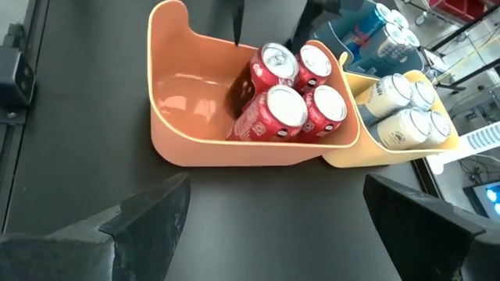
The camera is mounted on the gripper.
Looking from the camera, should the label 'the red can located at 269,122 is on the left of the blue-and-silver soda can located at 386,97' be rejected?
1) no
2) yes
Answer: 1) no
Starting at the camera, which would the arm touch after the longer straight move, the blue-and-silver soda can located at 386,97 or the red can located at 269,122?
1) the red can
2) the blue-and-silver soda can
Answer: 2) the blue-and-silver soda can
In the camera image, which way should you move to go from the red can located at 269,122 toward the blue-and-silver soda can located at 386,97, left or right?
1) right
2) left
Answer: 1) right
